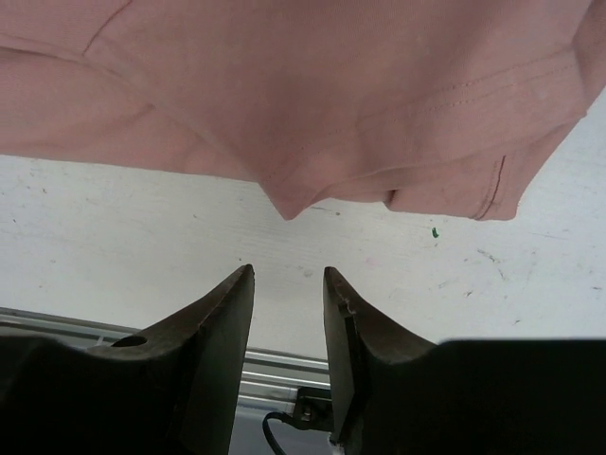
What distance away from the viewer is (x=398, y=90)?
151mm

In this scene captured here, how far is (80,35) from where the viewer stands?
15.6 cm

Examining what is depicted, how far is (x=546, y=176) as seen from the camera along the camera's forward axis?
0.656 feet

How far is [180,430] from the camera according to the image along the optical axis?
0.067 meters

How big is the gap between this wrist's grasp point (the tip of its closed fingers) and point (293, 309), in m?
0.143

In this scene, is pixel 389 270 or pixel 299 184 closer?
pixel 299 184

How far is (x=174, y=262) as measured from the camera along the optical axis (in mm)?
264

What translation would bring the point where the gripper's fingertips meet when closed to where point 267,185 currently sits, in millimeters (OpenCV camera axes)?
(-12, -41, 42)

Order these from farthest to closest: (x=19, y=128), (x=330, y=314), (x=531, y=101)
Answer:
(x=19, y=128), (x=531, y=101), (x=330, y=314)

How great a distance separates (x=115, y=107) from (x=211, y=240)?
99mm

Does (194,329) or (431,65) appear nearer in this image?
(194,329)

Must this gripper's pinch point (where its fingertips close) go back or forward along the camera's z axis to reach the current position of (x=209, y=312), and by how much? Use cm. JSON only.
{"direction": "back", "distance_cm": 5.6}

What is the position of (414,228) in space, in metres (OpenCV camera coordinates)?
(0.069, -0.003, 0.229)

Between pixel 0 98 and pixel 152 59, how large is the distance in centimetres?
8.3

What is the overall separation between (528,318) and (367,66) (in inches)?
8.84

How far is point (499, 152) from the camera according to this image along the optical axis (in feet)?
0.479

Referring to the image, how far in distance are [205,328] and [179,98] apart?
0.422ft

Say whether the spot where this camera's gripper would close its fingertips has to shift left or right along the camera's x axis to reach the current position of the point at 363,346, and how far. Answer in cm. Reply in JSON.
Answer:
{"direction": "right", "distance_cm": 1.8}

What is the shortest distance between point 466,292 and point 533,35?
0.578 feet

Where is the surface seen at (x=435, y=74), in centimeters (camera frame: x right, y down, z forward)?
(4.9, -5.9, 13.8)

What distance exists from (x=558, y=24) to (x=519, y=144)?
0.042 meters

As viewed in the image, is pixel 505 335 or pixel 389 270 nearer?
pixel 389 270

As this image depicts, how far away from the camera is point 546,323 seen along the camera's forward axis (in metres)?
0.274

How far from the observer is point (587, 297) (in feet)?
0.834

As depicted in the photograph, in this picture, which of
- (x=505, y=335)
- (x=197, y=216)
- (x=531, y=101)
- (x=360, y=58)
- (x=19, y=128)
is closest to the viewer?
(x=531, y=101)

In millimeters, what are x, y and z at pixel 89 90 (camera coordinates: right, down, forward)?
(-102, -68, 175)

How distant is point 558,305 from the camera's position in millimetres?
261
